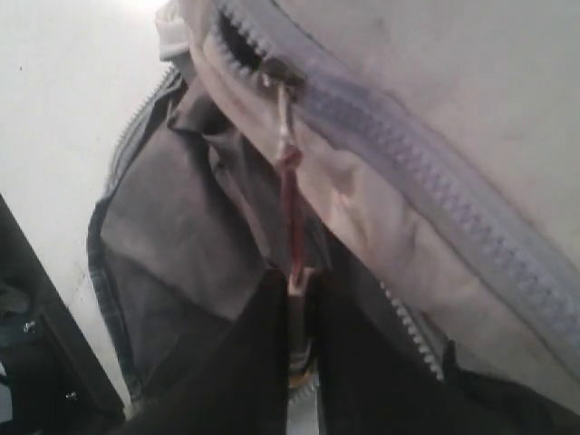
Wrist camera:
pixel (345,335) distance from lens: 8.4 centimeters.
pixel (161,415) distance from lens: 6.1 centimeters.
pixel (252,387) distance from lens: 7.1 centimeters.
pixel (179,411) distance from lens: 6.2 centimeters.
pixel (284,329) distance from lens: 8.7 centimeters.
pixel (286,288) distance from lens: 10.5 centimeters.
